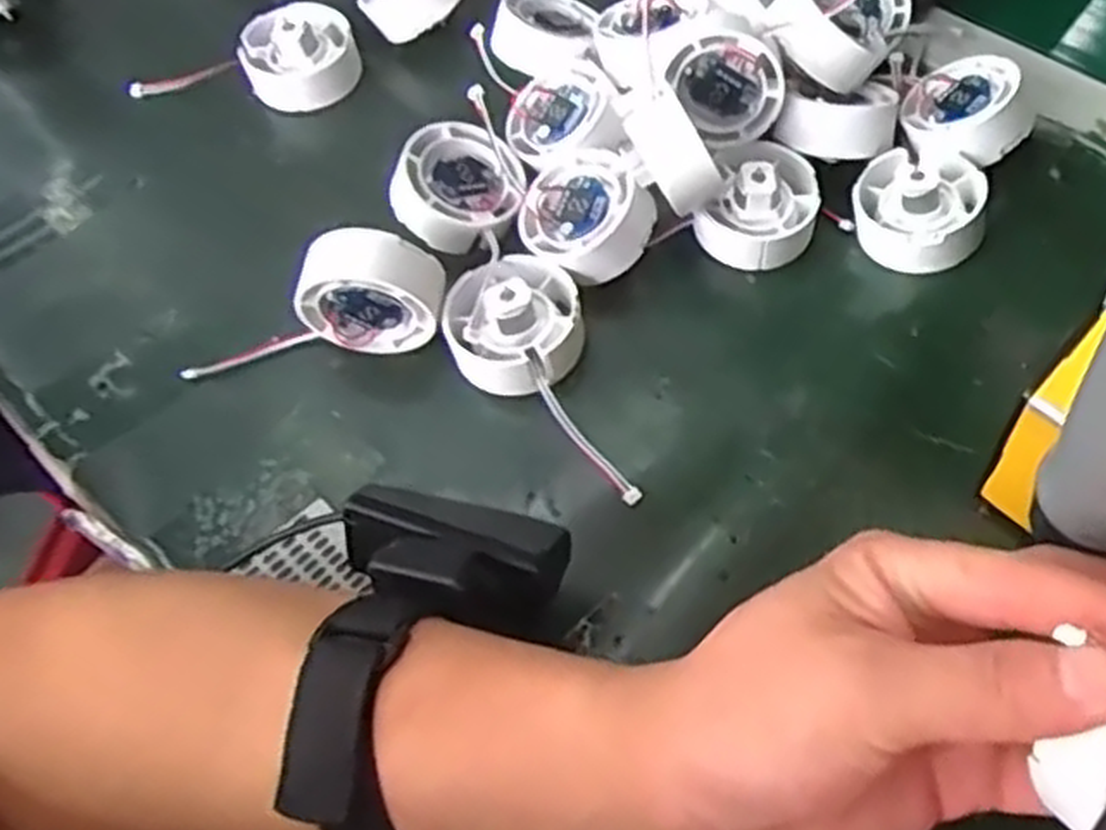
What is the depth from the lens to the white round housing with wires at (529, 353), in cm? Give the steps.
Edges: (551, 264), (628, 506)
Real span across the view ≈ 10.0 cm
Span in the image = sqrt((628 - 551)^2 + (506 - 264)^2) = 254 px
Focal length ≈ 990 px
Distance from the camera = focal length * real span / span in the image = 990 * 10.0 / 254 = 39.0 cm
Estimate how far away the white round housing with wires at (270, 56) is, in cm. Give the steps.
Edges: (131, 97), (350, 23)
Real span across the view ≈ 11.8 cm
Span in the image = sqrt((350 - 131)^2 + (97 - 23)^2) = 231 px
Distance from the camera = focal length * real span / span in the image = 990 * 11.8 / 231 = 50.6 cm
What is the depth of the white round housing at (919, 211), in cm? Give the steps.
Edges: (852, 208), (987, 208)
Real span across the view ≈ 5.8 cm
Span in the image = 987 - 852 = 135 px
Distance from the camera = focal length * real span / span in the image = 990 * 5.8 / 135 = 42.5 cm
